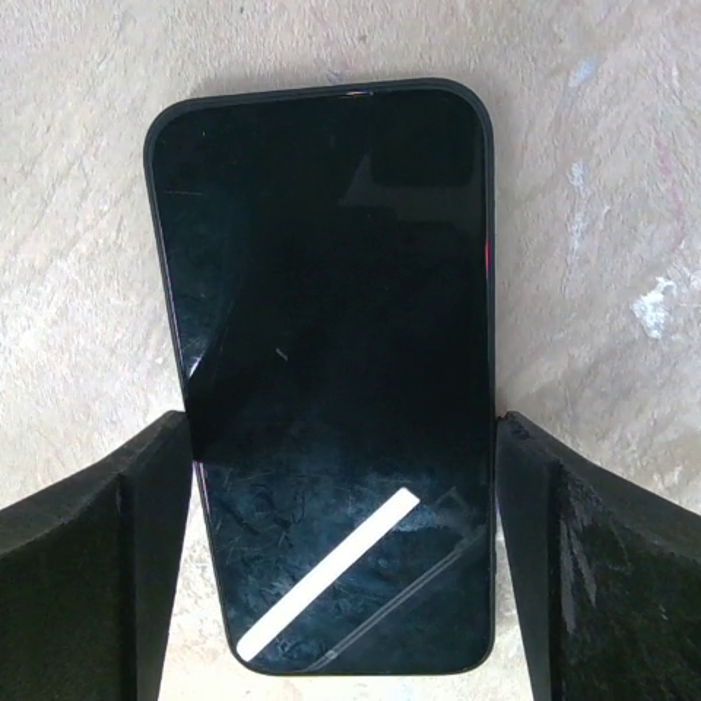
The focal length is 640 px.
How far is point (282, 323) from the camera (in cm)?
14.1
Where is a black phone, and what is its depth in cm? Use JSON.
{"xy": [329, 364], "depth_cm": 14.3}
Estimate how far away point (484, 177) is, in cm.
12.8
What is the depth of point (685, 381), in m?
0.143
